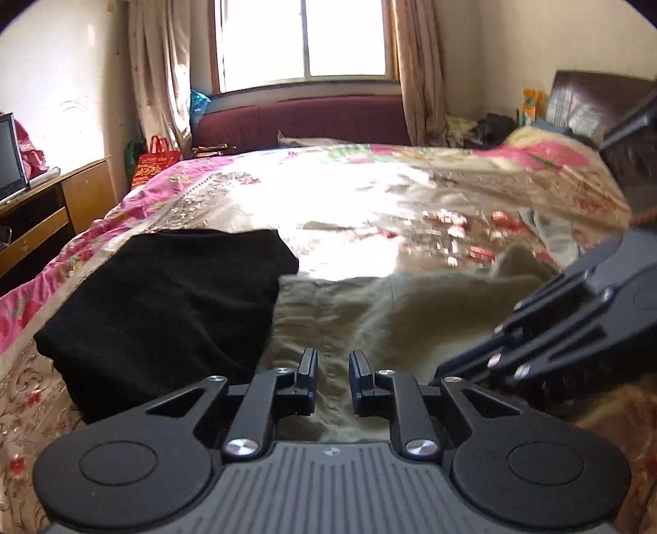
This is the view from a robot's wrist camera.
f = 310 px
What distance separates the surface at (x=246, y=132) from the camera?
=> around 195.7cm
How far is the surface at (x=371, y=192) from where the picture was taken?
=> around 63.1cm
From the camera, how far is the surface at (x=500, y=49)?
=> around 152.8cm
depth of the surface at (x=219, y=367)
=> around 19.6cm
